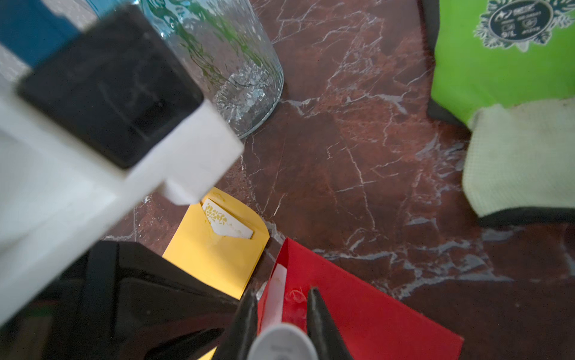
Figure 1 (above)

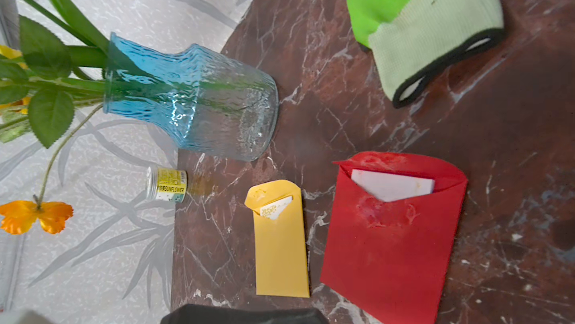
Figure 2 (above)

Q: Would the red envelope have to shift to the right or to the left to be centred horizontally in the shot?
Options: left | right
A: left
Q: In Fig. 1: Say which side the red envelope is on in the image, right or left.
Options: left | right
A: right
